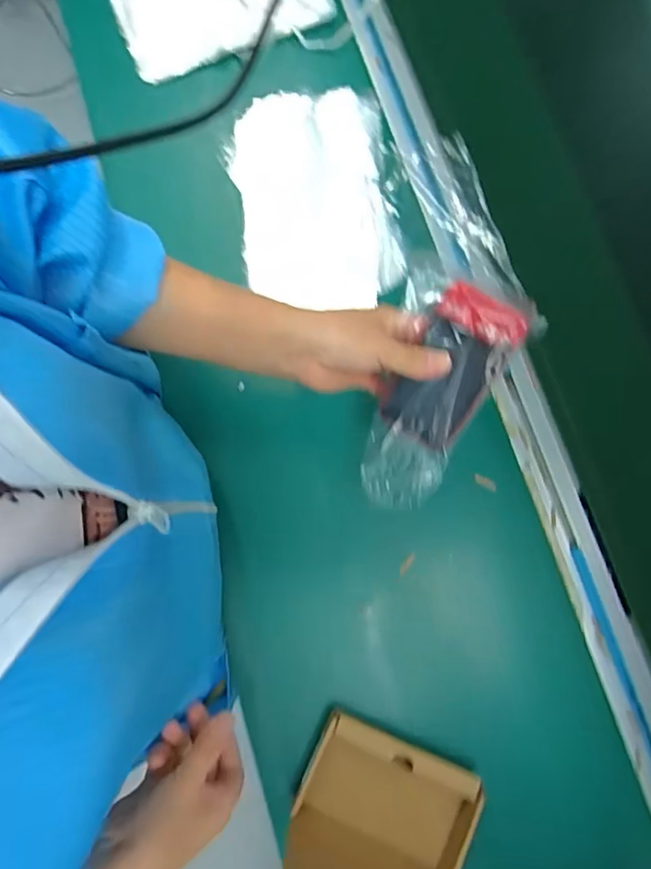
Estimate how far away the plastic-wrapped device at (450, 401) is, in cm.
39.2
